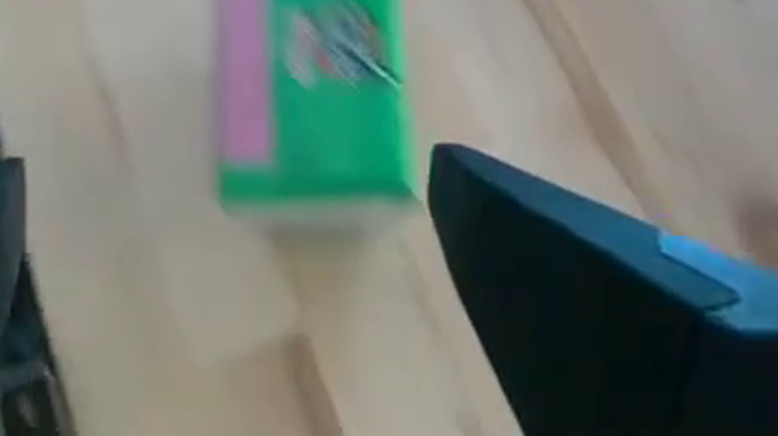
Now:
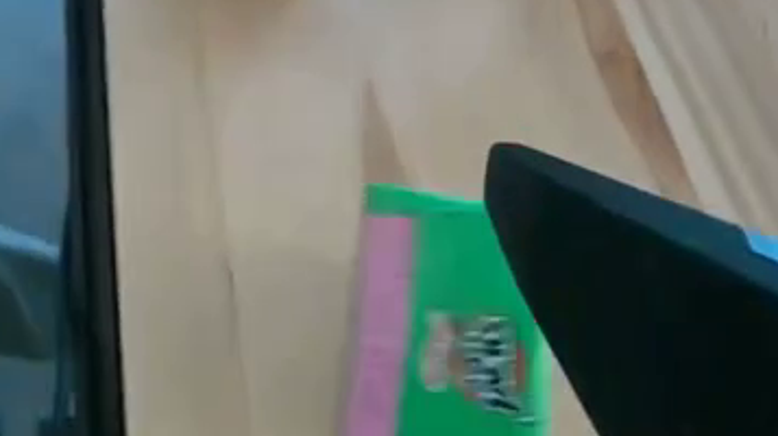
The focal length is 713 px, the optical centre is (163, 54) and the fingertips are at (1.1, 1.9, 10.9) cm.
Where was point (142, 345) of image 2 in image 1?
[37, 181]
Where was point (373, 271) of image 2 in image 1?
out of view
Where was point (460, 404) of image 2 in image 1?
[333, 92]
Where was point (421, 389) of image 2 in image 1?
[292, 80]
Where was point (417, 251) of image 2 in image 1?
out of view
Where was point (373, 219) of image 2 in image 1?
out of view
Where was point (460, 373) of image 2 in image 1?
[328, 63]
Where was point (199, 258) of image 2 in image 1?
[78, 97]
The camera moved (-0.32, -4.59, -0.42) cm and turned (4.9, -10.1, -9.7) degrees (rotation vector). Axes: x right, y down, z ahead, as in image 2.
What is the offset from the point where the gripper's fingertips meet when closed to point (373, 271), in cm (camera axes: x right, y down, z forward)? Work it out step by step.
Same point in image 1: out of view, so can't triangulate
Depth ≈ 16.6 cm
Right of the camera = (x − centre x) × depth / focal length = (373 − 163) × 16.6 / 713 = 4.9 cm
Down from the camera = (y − centre y) × depth / focal length = (271 − 54) × 16.6 / 713 = 5.1 cm
Offset = (right, down, depth) − fingertips = (4.9, 5.1, 16.6) − (1.1, 1.9, 10.9) = (3.8, 3.2, 5.7) cm
Between the fingers? no
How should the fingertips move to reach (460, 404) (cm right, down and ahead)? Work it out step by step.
Same point in image 1: (333, 92)
Lens distortion: small
With the camera's turn undone = (333, 92) rotated by (-4.9, 10.1, 9.7) degrees = (460, 199)
Shift in y = 199 − 404 = -205 px
Pixels from centre = 199 − 54 = 145 px
Depth = (focal length × move down − pixels from centre × move ahead) / shift = (713 × (-4.59) − 145 × (-0.42)) / (-205) = (-3272.67 − (-60.9)) / (-205) = -3211.77 / (-205) = 15.7 cm
Right of the camera = (x − centre x) × depth / focal length = (460 − 163) × 15.7 / 713 = 6.5 cm
Down from the camera = (y − centre y) × depth / focal length = (404 − 54) × 15.7 / 713 = 7.7 cm
Offset = (right, down, depth) − fingertips = (6.5, 7.7, 15.7) − (1.1, 1.9, 10.9) = (5.4, 5.8, 4.8) cm
Between the fingers? no
